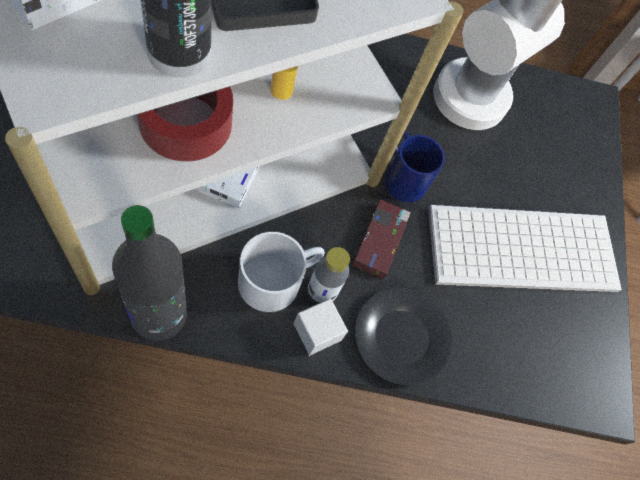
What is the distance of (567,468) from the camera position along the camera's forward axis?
1792 mm

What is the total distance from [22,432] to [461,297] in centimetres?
122.9

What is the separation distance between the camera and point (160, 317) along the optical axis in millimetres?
771

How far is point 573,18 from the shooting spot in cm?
253.7

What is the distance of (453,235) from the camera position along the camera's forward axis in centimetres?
98.3

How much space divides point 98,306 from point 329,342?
31.9 cm

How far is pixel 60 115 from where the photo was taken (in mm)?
552

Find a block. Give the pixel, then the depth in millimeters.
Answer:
[320,326], 853 millimeters

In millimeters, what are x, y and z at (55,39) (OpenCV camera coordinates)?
(-243, -184, 583)

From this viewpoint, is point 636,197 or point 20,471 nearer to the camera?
point 20,471

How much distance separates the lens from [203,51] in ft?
1.88

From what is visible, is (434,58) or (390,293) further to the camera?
(390,293)

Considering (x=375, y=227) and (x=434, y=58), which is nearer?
(x=434, y=58)

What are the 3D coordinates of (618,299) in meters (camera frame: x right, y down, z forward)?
(0.472, 0.094, 1.003)

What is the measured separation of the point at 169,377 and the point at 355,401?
516 mm

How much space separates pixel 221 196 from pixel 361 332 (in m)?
0.28

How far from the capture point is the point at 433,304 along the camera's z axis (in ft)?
3.06

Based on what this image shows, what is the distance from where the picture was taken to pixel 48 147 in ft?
2.42
